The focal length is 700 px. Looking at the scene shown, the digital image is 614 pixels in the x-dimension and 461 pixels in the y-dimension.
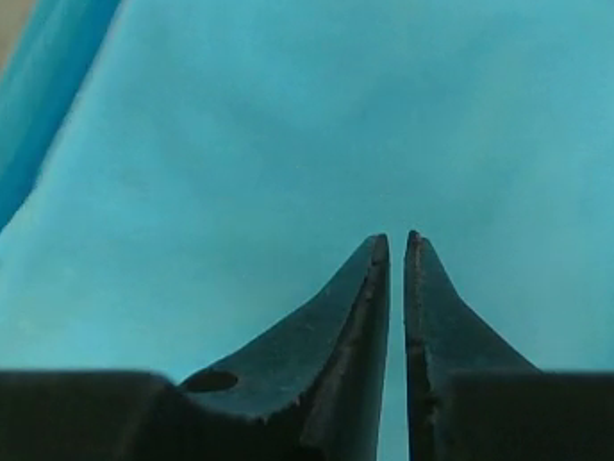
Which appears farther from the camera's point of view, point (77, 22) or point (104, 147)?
point (77, 22)

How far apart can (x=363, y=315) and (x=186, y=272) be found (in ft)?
0.289

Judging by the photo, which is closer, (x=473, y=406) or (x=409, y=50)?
(x=473, y=406)

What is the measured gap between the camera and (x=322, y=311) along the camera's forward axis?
4.05 inches

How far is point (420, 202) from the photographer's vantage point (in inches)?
8.44

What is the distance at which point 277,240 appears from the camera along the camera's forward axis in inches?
7.48

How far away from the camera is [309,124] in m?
0.193

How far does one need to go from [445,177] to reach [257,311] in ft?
0.243

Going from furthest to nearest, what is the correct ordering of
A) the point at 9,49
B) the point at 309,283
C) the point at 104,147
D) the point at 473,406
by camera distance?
1. the point at 9,49
2. the point at 309,283
3. the point at 104,147
4. the point at 473,406

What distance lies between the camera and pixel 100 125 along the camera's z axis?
168 millimetres

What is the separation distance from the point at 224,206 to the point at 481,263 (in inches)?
3.61

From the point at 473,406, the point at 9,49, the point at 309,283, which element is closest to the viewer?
the point at 473,406

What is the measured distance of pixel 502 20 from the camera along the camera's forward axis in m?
0.225

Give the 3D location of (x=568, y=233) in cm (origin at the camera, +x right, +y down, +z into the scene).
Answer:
(9.3, 0.1, 24.1)

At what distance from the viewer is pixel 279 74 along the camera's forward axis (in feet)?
0.614

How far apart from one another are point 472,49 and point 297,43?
0.065 m

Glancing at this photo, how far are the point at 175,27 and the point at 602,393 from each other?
0.158 meters

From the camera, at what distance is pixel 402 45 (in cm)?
20.6

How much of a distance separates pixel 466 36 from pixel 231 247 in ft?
0.335

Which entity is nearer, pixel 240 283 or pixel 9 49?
pixel 240 283

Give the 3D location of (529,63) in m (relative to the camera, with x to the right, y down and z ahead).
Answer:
(0.077, -0.058, 0.232)

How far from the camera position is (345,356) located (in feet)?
0.284

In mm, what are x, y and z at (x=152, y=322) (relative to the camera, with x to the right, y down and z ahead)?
(-36, 21, 178)
